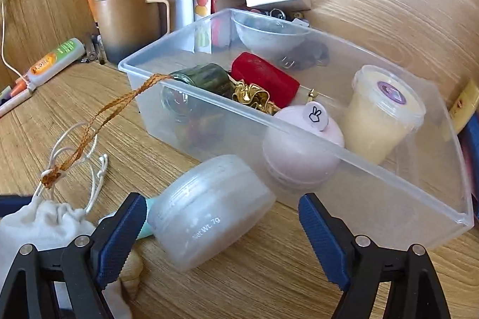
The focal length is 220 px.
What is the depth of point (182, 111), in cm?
13.7
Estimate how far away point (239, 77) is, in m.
0.212
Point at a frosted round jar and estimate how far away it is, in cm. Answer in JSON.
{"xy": [212, 204], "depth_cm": 8.7}
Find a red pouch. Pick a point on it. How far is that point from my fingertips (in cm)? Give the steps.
Where the fingertips would meet: pixel (223, 200), depth ≈ 12.9 cm
Red pouch: pixel (247, 67), depth ≈ 21.7 cm
Forward = object depth - fingertip depth = 21.7 - 12.9 = 8.8 cm
Right of the fingertips ≈ 2.6 cm
Down from the fingertips ≈ -11.1 cm
Distance = √(forward² + right² + down²) = √(8.8² + 2.6² + (-11.1)²) = 14.4 cm
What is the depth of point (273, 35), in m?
0.227
